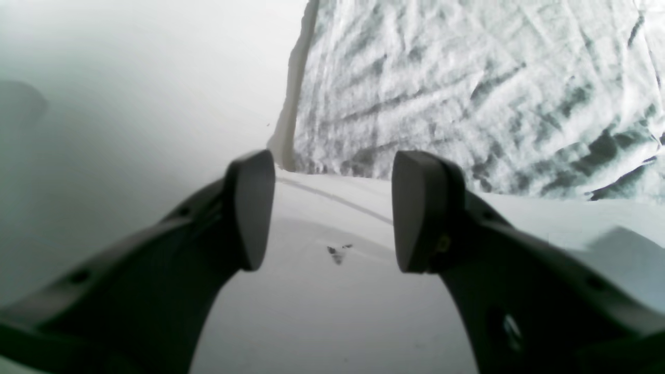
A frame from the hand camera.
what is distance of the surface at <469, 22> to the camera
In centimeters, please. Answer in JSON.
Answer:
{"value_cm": 27.7}
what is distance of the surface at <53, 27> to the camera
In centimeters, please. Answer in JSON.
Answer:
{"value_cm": 27.8}
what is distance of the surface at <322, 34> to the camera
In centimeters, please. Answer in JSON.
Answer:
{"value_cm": 27.3}
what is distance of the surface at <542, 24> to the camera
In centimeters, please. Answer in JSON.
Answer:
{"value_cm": 27.3}
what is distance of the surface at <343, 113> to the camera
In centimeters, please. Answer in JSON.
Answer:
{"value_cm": 24.7}
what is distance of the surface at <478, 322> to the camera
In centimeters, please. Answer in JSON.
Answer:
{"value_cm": 7.7}
